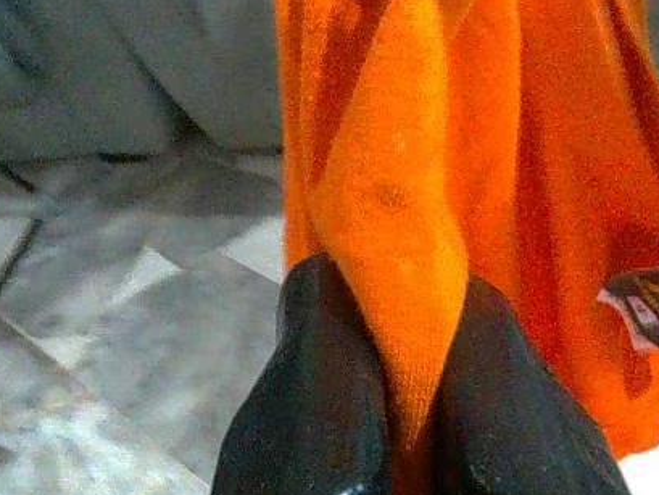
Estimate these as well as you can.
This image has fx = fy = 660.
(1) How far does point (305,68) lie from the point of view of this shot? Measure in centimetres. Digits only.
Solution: 9.1
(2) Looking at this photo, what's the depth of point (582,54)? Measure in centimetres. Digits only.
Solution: 11.7
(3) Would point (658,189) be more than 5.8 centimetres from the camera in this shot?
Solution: yes
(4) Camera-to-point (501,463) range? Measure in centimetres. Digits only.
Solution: 5.8
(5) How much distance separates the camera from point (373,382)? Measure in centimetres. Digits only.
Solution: 6.3
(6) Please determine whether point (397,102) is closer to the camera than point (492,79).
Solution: yes
